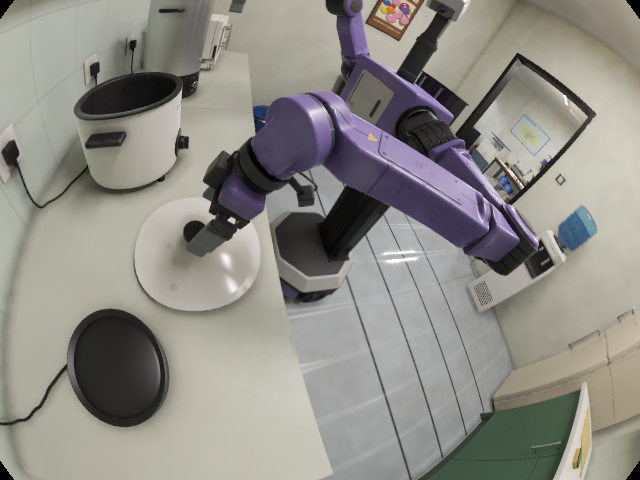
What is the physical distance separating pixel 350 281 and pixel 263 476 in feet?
4.272

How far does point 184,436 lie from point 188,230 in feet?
1.057

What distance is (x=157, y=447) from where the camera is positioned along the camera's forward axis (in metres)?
0.180

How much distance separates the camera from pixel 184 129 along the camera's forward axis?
0.553m

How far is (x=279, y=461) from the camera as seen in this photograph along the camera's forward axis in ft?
0.779

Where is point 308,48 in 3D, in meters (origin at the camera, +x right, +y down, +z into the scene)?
(-0.100, -1.666, 1.561)

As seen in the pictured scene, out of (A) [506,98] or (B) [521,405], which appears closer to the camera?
(B) [521,405]

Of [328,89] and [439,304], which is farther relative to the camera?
[328,89]

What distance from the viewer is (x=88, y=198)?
1.076 ft

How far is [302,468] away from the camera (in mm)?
240

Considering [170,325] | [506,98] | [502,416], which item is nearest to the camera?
[170,325]

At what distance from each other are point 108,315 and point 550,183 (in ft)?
9.033

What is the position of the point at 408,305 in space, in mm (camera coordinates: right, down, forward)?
(633, 468, 1551)

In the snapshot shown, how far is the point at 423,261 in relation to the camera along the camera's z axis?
188.8 cm

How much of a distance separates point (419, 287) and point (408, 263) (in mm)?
217

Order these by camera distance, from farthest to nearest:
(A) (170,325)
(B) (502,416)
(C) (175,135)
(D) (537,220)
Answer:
(D) (537,220), (B) (502,416), (C) (175,135), (A) (170,325)

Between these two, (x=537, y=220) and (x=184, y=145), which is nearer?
(x=184, y=145)

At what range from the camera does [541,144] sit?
3.704 m

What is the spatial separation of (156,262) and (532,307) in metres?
2.682

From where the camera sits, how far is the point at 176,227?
1.182ft

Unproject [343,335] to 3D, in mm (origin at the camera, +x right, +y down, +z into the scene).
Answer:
(133, 542, 1250)

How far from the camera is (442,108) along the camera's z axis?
478 mm

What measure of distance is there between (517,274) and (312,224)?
1.757 m
